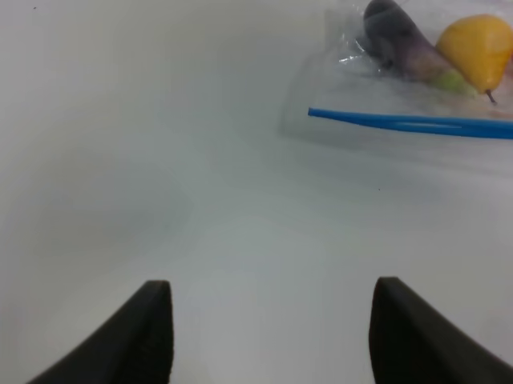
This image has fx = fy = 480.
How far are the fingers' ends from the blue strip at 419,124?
15.2 inches.
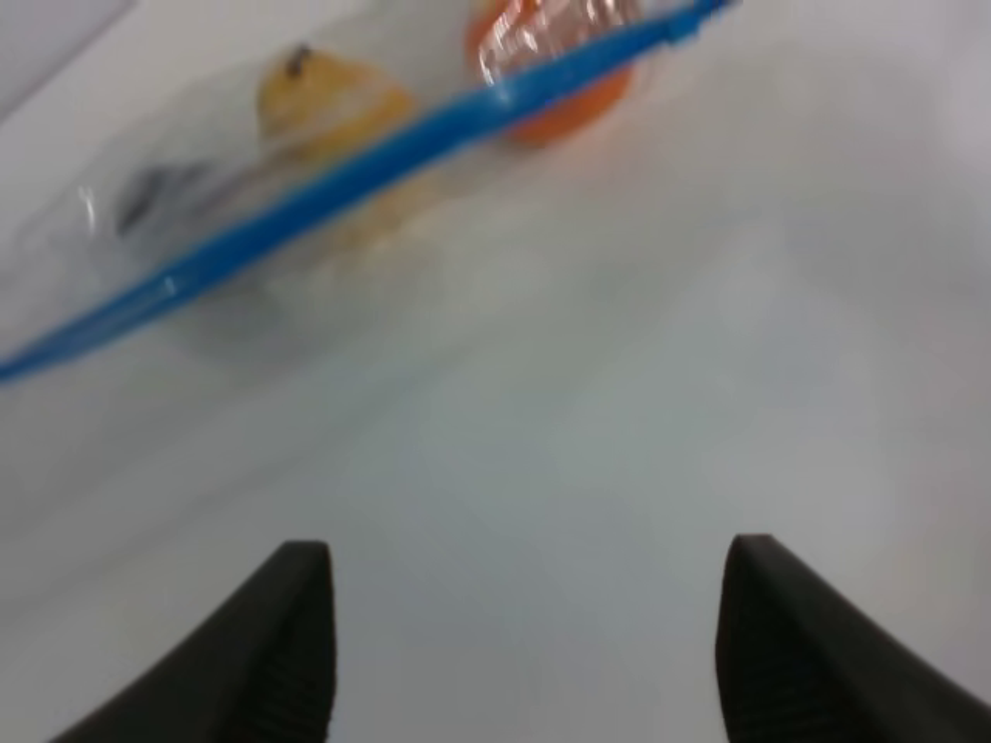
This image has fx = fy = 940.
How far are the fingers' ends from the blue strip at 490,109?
6.1 inches.
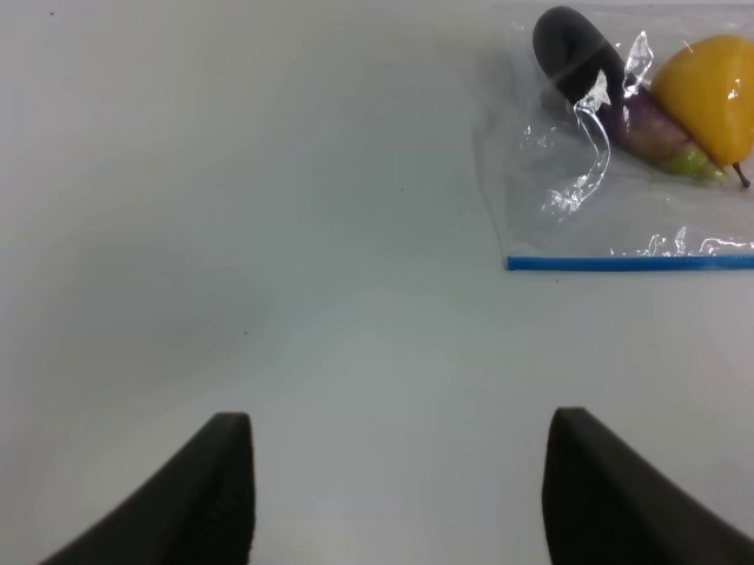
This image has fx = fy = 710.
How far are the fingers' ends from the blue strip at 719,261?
14.6 inches.
